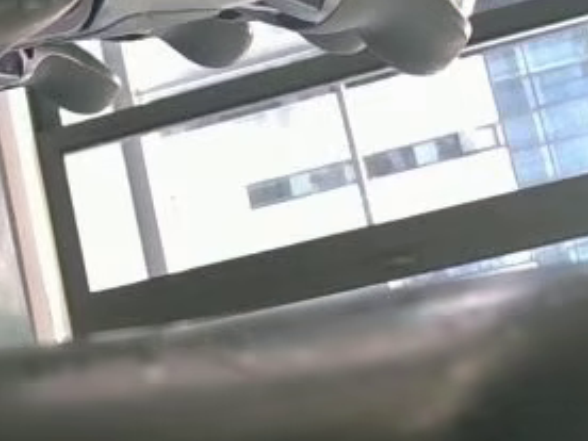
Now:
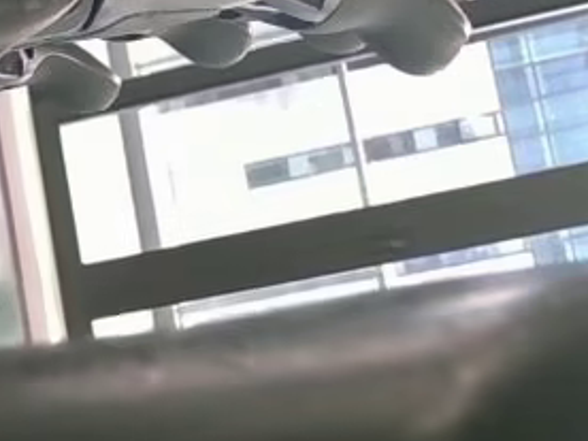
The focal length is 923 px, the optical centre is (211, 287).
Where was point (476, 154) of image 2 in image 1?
[476, 167]
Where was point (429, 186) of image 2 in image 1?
[432, 202]
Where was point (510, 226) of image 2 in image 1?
[515, 239]
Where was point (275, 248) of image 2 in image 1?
[281, 268]
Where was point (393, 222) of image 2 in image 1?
[398, 239]
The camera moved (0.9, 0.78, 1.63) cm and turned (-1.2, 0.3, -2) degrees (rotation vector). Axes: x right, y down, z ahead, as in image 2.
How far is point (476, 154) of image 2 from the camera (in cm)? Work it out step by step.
Same point in image 1: (476, 167)
Lens distortion: small
Corrected for the turn = (476, 167) rotated by (1.2, -0.3, 2) degrees = (476, 157)
Disparity in y = 157 - 154 = 3 px, too small to triangulate
Depth by eye ≈ 239.8 cm
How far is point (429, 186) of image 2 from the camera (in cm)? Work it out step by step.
Same point in image 1: (432, 202)
Lens distortion: small
Corrected for the turn = (432, 202) rotated by (1.2, -0.3, 2) degrees = (431, 190)
Disparity in y = 190 - 186 = 4 px, too small to triangulate
Depth by eye ≈ 242.9 cm
